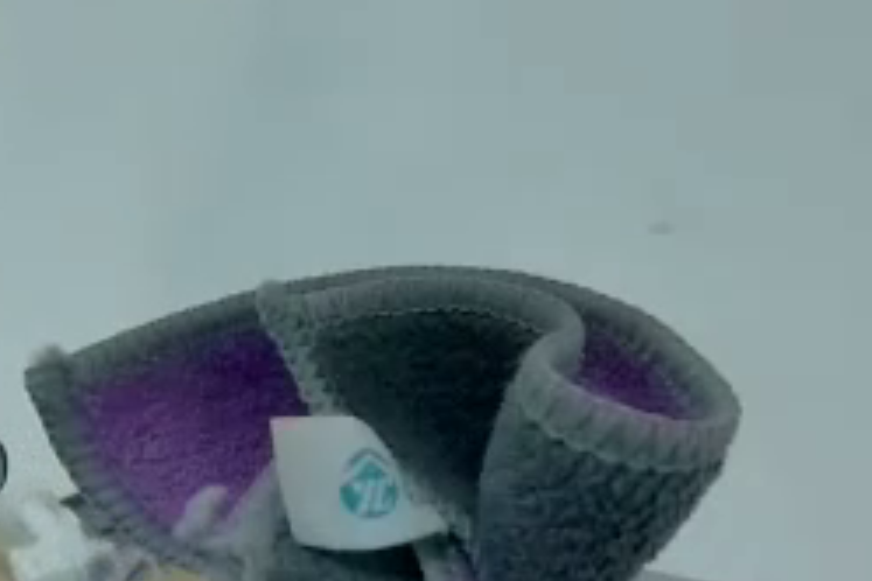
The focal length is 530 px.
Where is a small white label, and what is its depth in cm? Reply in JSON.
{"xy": [344, 481], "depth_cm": 7.1}
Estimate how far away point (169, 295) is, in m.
0.681
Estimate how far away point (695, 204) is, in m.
0.448
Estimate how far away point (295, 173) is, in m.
0.597
